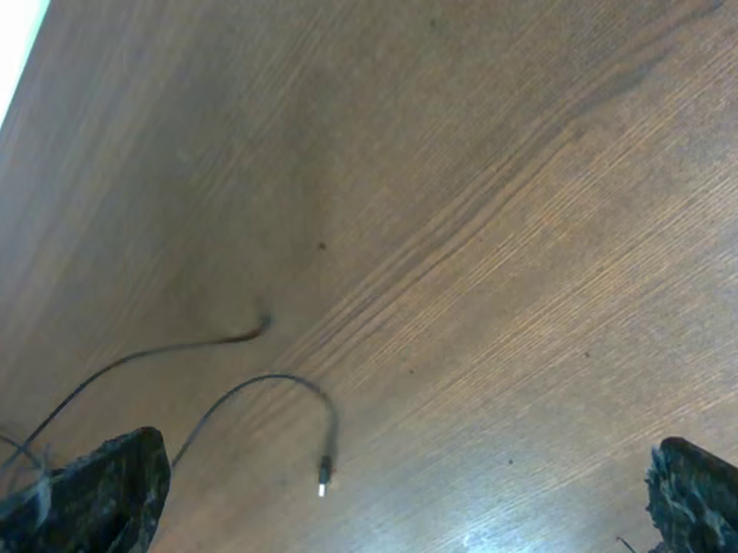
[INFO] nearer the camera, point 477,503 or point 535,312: point 535,312
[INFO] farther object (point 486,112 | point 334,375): point 334,375
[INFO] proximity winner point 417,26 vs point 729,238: point 729,238
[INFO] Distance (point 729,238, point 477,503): 10 inches
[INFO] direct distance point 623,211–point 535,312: 3 inches
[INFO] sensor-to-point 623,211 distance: 12 inches
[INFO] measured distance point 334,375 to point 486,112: 9 inches
